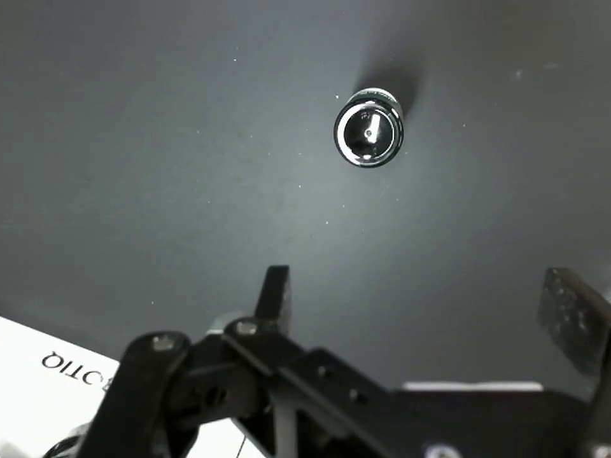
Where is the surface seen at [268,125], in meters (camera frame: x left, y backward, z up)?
(0.042, -0.552, 0.121)

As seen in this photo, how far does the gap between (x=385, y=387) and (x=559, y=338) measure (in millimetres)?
566

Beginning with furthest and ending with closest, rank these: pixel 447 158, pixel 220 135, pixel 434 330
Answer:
pixel 434 330 > pixel 220 135 > pixel 447 158

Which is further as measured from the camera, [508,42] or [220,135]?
[220,135]

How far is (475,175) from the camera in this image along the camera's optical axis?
0.534 meters

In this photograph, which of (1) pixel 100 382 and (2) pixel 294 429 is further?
(1) pixel 100 382

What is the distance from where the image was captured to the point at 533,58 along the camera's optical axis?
1.566 feet

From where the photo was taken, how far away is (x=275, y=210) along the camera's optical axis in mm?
594

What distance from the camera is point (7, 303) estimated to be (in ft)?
2.376

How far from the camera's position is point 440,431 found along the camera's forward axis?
7.2cm

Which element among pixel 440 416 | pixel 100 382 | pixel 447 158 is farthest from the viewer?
pixel 100 382

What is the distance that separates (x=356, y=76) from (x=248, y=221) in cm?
22.5

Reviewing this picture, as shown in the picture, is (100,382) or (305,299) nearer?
(305,299)

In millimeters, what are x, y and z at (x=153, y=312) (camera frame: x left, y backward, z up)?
(219, -687, -121)

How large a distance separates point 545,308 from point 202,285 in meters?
0.551

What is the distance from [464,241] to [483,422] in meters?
0.512

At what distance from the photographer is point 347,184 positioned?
1.851 feet

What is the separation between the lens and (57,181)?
2.064 feet

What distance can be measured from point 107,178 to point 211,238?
0.151m

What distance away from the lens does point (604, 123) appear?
0.490m

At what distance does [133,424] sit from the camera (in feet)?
0.276

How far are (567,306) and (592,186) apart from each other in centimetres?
45.8

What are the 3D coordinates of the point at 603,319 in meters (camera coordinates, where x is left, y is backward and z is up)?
(-0.080, -0.122, -0.025)
